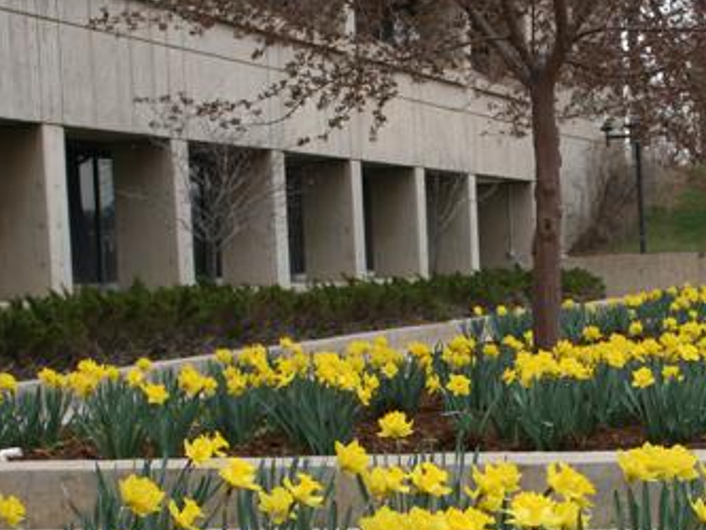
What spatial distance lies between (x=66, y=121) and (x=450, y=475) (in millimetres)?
14257

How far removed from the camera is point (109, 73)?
1800cm

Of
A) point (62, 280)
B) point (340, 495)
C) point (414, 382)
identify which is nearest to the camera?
point (340, 495)

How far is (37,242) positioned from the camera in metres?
17.5

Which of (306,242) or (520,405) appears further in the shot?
(306,242)

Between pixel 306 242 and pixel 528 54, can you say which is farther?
pixel 306 242

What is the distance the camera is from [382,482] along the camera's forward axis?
2839 mm

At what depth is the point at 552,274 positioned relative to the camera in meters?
8.32

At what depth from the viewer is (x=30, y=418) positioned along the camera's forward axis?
558cm

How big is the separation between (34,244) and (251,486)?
1500 cm

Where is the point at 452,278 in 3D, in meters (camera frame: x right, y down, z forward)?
(1.41, 0.19, 19.27)

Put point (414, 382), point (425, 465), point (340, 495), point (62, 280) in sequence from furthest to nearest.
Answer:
point (62, 280) → point (414, 382) → point (340, 495) → point (425, 465)

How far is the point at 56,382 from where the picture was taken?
19.4 feet

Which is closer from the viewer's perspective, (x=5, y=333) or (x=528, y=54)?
(x=528, y=54)

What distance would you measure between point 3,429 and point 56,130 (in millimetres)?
12098

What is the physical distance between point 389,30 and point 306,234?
1537cm

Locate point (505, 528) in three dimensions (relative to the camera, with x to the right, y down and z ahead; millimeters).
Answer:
(306, 531, 2726)

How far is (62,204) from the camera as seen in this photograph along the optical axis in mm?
17476

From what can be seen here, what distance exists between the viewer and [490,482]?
2732 millimetres

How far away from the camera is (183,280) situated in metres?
19.8

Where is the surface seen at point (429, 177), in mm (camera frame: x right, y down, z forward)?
(1639, -1891, 29333)

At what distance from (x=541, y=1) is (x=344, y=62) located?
1592 millimetres

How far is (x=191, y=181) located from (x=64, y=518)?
16.6 m
